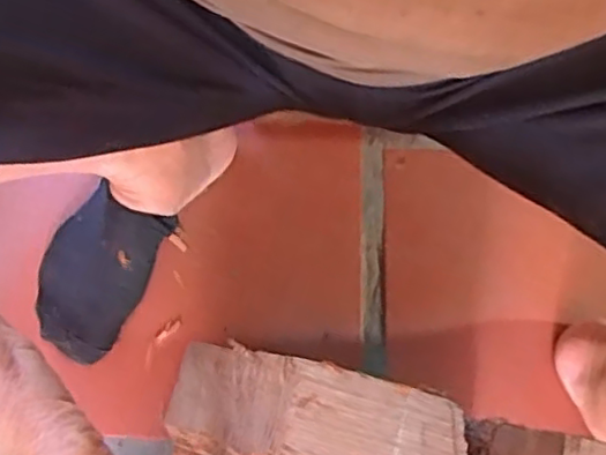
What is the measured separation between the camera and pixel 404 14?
0.30 m

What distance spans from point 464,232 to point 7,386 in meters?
0.48

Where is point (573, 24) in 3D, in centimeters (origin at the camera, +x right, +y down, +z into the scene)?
(10.4, -7.8, 31.1)

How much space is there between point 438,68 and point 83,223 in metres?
0.33

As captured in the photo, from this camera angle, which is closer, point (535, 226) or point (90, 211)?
point (90, 211)

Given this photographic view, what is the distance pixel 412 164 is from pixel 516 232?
0.339 ft

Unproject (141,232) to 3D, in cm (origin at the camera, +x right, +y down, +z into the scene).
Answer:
(-12.3, 0.4, 54.1)

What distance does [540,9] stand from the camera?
30.5 cm

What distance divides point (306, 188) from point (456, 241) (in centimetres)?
13.4

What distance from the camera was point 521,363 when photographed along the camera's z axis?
59.6 cm

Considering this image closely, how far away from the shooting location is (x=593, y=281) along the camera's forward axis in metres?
0.62

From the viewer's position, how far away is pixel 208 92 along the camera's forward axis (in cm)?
40.9

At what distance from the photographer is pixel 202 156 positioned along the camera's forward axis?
1.806 feet

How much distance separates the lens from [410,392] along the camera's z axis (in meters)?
0.29

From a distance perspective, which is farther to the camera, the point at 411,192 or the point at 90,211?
the point at 411,192

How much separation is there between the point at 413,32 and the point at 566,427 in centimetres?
38.2

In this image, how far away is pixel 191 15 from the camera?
15.59 inches

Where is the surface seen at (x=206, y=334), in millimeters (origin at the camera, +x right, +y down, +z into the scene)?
(-80, 87, 579)

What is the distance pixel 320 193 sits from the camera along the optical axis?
62.8 cm

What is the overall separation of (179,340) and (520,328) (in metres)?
0.28
